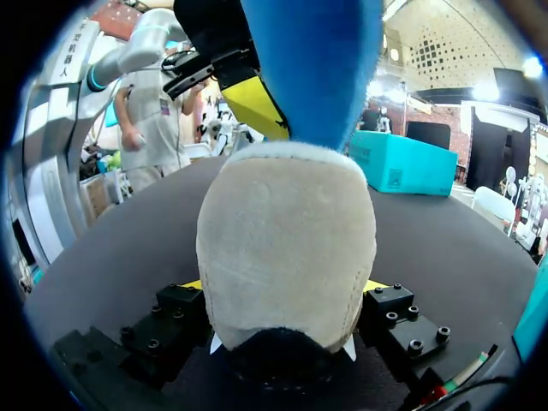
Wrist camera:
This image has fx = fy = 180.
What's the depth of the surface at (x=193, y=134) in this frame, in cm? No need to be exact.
I'd say 365 cm.
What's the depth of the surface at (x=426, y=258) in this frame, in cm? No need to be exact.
I'd say 17 cm.
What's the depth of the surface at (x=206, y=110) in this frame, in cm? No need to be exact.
I'd say 378 cm.
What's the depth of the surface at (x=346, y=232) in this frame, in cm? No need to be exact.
I'd say 5 cm.
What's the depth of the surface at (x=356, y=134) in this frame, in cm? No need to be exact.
I'd say 49 cm.
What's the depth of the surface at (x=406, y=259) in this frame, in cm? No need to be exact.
I'd say 17 cm.
